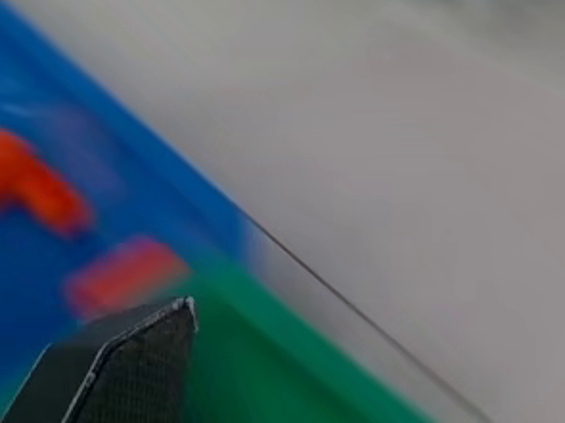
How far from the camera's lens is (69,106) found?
27.8cm

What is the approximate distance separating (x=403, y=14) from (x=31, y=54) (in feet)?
0.883

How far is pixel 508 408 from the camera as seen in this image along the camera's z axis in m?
0.288

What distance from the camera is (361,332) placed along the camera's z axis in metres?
0.310

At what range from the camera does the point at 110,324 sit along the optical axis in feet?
0.283

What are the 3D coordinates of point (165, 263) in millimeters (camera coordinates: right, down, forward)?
(-39, 18, 261)

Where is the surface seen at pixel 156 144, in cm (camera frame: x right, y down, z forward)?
(-4.1, -2.2, 25.4)

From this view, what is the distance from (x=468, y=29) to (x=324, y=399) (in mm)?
355

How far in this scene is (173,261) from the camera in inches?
10.30

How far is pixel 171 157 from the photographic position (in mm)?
250

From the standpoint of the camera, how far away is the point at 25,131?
1.052 feet

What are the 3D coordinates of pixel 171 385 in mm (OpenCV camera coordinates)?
(-13, 21, 91)

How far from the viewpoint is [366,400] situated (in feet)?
0.601

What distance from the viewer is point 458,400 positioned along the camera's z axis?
0.289m
